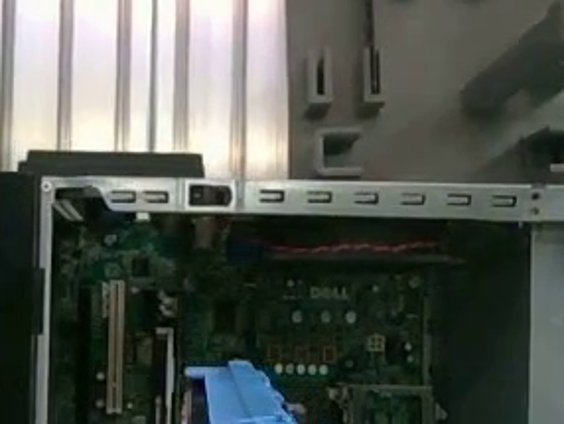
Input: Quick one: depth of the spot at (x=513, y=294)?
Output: About 41.3 centimeters.
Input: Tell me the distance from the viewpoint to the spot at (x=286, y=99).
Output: Around 55.6 centimeters.
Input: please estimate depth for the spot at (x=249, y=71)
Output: Its depth is about 55.6 centimeters.
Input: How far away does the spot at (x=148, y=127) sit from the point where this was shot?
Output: Estimated at 54.2 centimeters.
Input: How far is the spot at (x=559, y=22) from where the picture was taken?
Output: It's 42.9 centimeters away.
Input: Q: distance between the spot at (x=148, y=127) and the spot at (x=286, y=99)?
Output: The distance is about 9.7 centimeters.
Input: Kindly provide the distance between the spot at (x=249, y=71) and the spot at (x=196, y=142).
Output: Best guess: 6.2 centimeters.
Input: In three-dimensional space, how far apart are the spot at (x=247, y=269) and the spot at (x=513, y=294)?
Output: Roughly 17.6 centimeters in a straight line.
